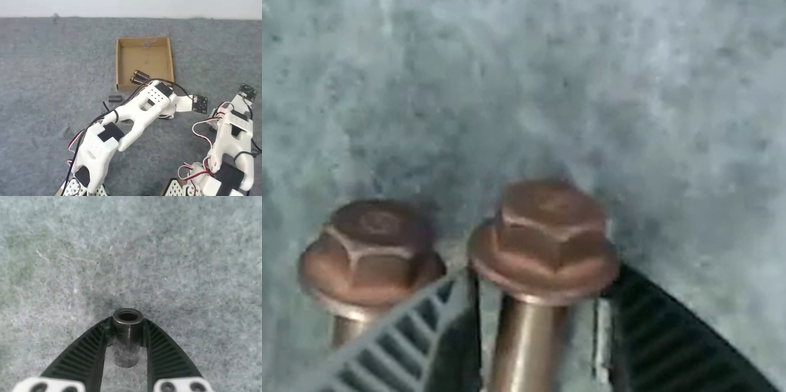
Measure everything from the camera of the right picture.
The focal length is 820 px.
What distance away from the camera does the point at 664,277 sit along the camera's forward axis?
12.7 cm

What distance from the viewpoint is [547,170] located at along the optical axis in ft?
0.408

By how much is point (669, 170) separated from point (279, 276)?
0.228ft

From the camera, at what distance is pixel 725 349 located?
10.4cm

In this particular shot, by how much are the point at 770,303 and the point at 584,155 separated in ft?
0.121

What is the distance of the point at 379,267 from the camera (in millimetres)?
122

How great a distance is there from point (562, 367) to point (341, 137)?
0.053m

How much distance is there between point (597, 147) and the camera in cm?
12.1

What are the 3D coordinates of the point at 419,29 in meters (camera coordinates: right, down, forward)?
(-0.015, -0.024, 0.119)

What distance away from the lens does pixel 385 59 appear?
0.122 metres

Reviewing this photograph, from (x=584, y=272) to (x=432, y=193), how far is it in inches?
1.17

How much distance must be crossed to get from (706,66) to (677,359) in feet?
0.132

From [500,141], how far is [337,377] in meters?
0.041

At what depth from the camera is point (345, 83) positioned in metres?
0.124

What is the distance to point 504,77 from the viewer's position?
0.389ft

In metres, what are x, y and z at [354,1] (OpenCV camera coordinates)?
(-0.024, -0.028, 0.119)

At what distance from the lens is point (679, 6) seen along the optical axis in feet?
0.359

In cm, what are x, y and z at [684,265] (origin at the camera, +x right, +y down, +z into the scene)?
(2.5, 1.1, 12.5)
